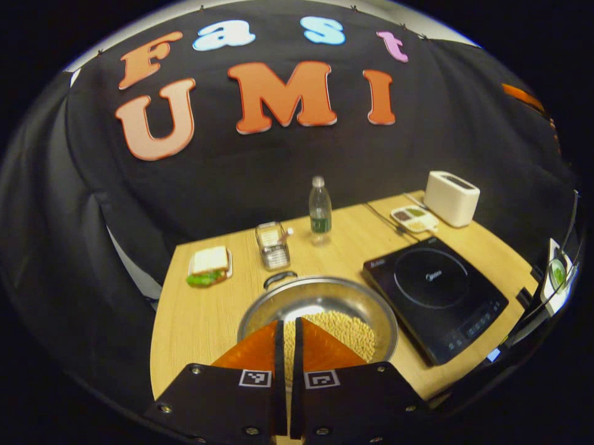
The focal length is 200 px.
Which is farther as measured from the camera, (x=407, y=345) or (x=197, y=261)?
(x=197, y=261)

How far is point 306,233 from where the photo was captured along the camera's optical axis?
60.8 cm

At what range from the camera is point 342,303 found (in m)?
0.320

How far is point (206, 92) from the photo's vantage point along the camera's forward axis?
434mm

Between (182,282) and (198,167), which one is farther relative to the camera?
(198,167)

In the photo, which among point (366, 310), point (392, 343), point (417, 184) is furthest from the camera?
point (417, 184)

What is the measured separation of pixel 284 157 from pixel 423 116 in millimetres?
658

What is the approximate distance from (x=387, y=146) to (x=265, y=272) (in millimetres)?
695

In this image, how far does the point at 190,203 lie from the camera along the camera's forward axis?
0.668 metres

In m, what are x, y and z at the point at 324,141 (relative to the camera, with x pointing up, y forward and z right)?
(0.322, 0.640, 0.100)

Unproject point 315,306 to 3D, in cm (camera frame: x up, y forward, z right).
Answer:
(-17.4, 32.9, 3.5)

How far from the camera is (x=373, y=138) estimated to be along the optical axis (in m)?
0.659

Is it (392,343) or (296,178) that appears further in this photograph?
(296,178)

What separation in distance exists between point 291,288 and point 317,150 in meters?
0.540

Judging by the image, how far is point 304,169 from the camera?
691 millimetres

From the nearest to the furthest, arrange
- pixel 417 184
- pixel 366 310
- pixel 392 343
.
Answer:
pixel 392 343 → pixel 366 310 → pixel 417 184

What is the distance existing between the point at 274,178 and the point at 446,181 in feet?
1.939

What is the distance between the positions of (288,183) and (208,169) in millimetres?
290

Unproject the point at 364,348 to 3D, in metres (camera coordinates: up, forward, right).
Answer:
(-0.222, 0.238, 0.109)

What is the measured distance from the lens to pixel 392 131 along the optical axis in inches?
25.52

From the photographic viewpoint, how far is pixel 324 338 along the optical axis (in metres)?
0.105

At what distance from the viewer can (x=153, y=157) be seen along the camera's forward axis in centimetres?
51.5

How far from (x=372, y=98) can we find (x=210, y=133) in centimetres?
59.1
